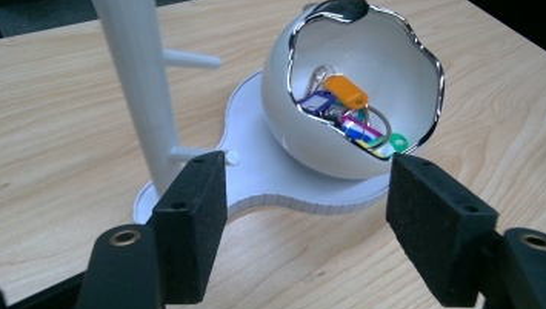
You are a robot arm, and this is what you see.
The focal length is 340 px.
Question: The point at (283, 11) is how far from the camera (millimetres)? Leave out the unit.
Answer: 430

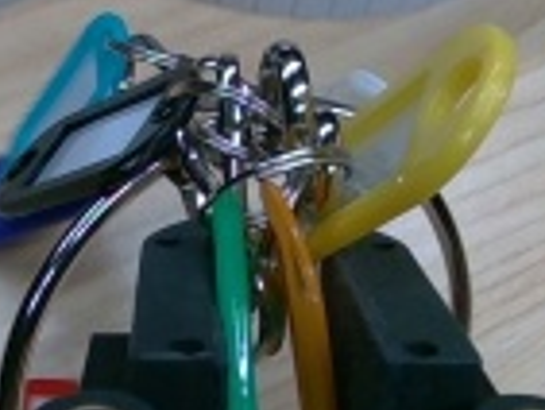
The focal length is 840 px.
Question: The point at (106, 377) is how far from the camera (millimetres)? Leave out the unit.
Answer: 86

